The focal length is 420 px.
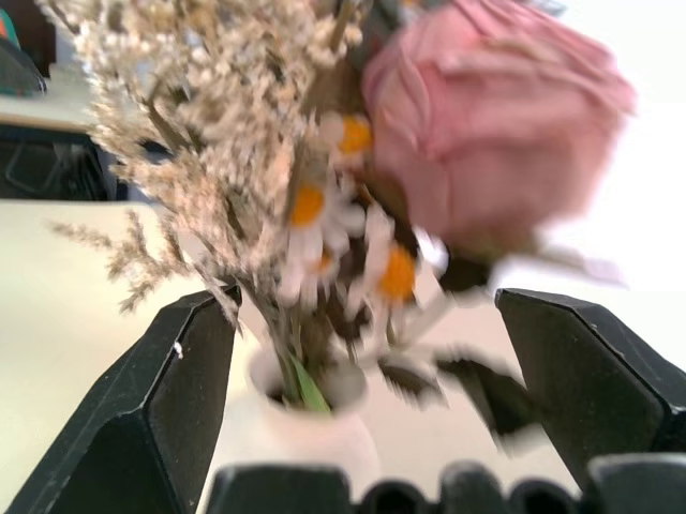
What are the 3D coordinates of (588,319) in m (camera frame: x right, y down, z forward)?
(0.045, 0.011, 0.075)

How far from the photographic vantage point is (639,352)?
2.64 inches

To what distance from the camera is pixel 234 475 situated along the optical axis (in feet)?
0.16

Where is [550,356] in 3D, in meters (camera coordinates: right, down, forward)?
(0.042, 0.020, 0.083)

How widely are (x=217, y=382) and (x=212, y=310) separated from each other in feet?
0.05

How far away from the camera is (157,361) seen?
0.217ft

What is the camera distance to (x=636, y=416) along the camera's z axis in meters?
0.06

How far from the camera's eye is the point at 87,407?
6.0 cm

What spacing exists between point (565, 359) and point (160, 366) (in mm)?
71

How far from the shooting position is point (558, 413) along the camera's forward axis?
80mm

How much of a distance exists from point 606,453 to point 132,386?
0.07 m

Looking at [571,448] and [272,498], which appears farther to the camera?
[571,448]

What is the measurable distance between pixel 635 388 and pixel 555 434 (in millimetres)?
25

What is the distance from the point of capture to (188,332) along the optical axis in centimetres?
7.3

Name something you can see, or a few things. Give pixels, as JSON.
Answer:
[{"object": "flowers", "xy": [353, 161]}]

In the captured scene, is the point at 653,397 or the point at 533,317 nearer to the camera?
the point at 653,397

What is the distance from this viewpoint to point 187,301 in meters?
0.08
